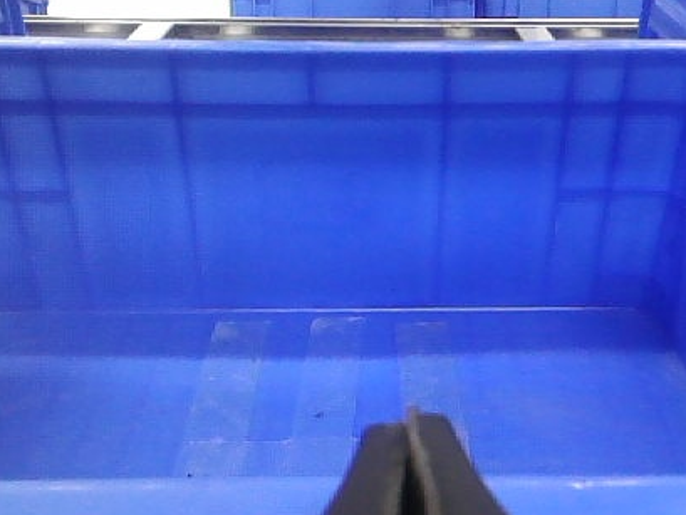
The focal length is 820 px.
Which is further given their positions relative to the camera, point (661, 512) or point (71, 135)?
point (71, 135)

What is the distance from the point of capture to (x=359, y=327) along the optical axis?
0.458m

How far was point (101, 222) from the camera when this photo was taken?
1.486 feet

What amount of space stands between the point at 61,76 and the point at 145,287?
12.2 cm

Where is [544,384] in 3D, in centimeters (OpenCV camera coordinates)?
(10.2, 6.5, 41.0)

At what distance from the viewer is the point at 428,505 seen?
89mm

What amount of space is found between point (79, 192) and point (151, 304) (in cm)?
7.5

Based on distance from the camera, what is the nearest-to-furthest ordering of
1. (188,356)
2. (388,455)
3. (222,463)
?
1. (388,455)
2. (222,463)
3. (188,356)

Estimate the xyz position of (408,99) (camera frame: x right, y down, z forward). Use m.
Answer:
(0.033, -0.079, 0.411)

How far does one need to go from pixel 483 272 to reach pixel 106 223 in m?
0.207

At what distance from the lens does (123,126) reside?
426 mm

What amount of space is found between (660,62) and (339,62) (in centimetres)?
15.8

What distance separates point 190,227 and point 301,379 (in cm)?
10.4

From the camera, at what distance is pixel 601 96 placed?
0.407 meters

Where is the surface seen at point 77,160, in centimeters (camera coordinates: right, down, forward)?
(-13.6, -5.0, 43.6)

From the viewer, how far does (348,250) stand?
1.490 ft

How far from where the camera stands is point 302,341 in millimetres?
450

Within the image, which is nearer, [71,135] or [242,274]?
[71,135]

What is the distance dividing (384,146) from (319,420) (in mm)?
142

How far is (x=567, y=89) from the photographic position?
15.97 inches

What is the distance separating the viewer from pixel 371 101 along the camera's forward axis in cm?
41.3

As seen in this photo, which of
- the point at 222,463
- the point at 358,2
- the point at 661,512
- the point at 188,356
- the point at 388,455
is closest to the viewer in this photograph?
the point at 388,455
